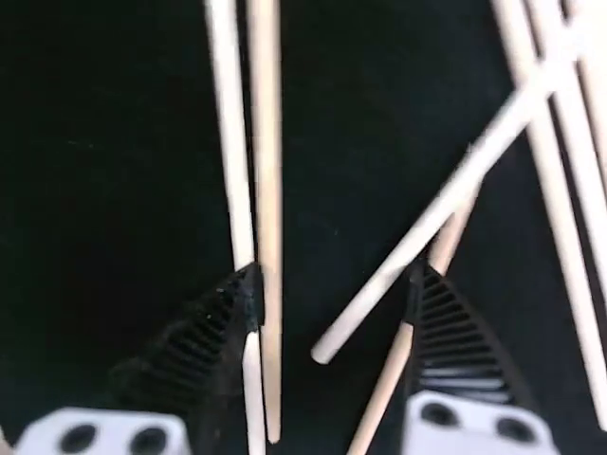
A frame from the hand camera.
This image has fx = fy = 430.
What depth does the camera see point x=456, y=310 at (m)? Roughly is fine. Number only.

0.10

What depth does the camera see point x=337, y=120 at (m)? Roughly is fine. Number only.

0.11

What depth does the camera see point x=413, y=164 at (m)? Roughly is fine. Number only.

0.11

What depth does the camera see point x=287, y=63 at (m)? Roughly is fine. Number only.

0.10

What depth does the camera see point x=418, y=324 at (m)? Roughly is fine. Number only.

0.10

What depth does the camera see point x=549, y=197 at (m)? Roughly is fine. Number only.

0.12

